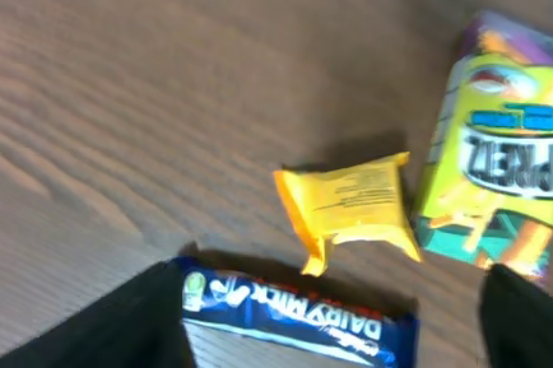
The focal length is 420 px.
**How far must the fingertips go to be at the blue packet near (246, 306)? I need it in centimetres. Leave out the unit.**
14.3

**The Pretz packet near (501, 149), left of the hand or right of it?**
right

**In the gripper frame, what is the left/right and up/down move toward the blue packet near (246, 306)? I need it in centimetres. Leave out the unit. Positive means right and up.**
-4.3, -10.5

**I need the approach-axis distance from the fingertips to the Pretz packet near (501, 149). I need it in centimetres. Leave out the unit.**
14.0

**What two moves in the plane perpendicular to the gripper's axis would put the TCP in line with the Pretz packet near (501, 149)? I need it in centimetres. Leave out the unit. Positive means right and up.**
10.0, -3.7

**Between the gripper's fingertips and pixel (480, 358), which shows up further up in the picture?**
the gripper's fingertips

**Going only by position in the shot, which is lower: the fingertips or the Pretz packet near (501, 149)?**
the fingertips

